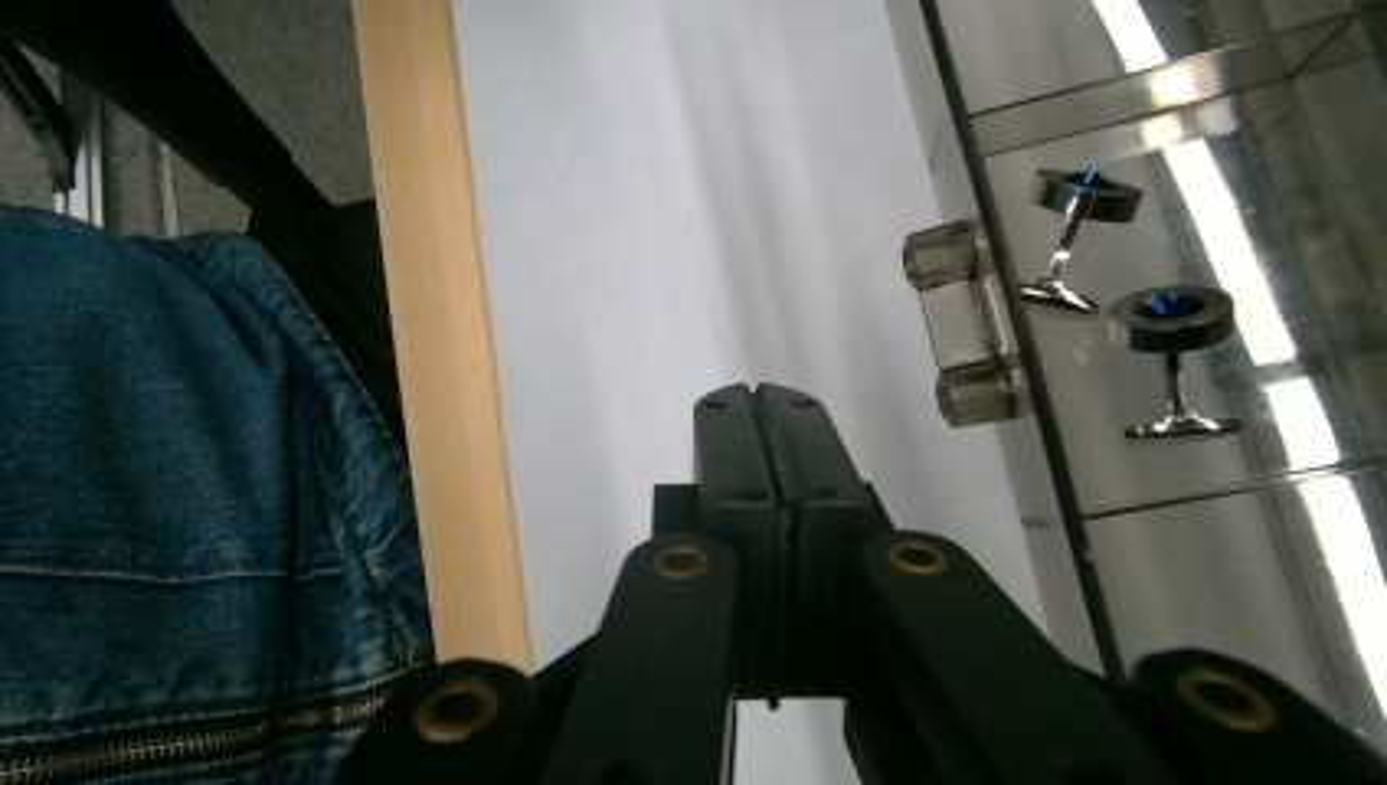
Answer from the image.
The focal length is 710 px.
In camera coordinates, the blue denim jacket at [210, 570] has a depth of 9.4in.
